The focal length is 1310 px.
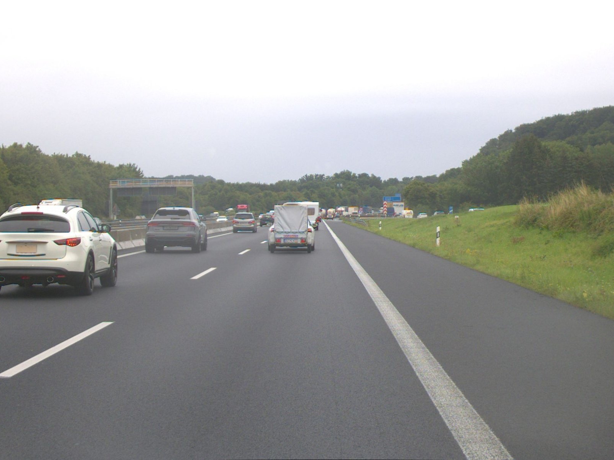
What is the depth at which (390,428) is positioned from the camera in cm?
929

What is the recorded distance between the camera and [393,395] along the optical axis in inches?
438

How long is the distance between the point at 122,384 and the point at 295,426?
2815 millimetres

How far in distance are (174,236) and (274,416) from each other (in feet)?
125

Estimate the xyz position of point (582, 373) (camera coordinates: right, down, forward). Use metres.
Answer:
(2.64, 1.38, 12.60)

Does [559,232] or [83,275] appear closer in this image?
[83,275]

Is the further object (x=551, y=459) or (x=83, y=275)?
(x=83, y=275)

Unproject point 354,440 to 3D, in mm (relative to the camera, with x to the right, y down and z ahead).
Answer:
(321, 1417, 8904)

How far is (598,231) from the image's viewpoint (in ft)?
145

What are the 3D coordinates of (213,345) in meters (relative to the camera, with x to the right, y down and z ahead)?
(-1.05, 1.30, 14.89)

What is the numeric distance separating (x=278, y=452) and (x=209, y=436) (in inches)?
30.5

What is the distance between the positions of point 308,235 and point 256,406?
37.9 metres

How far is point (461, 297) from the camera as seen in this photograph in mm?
23854

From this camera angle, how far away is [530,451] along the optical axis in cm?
846

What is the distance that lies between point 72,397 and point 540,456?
13.9 feet

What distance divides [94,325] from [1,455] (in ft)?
30.5

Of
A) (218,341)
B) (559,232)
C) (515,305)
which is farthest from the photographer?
(559,232)

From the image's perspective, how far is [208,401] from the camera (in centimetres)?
1059

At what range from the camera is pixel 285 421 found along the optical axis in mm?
9708

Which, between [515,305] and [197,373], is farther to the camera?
[515,305]

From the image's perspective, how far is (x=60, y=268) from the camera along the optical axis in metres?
22.2

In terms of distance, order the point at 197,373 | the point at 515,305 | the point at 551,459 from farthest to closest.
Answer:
the point at 515,305 > the point at 197,373 > the point at 551,459

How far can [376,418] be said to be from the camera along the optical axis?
9.81m
